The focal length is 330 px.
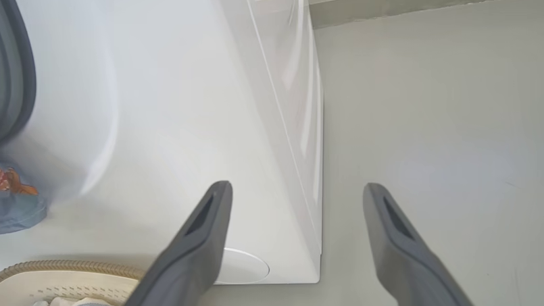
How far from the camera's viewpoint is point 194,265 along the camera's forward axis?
0.075m

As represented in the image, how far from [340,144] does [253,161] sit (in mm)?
351

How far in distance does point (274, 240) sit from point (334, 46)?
0.584 meters

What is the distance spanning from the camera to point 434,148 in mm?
506

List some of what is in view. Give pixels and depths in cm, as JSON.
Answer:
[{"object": "gasket", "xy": [7, 50], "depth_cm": 21.4}]

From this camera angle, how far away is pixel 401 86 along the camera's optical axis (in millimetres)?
622

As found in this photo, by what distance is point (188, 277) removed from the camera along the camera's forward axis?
0.236ft

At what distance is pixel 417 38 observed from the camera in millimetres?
712

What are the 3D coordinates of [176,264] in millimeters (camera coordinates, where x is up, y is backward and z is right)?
(-24, -73, -20)

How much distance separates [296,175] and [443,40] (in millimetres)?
589

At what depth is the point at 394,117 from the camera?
0.574 metres

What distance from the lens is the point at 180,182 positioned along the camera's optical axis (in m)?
0.271

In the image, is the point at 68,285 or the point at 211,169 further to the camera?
the point at 68,285

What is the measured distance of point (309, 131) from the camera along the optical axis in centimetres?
40.8

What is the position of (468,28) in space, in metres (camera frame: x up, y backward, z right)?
(0.277, -0.689, 0.437)

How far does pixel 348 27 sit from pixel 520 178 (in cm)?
54.8

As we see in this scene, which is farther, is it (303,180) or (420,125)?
(420,125)
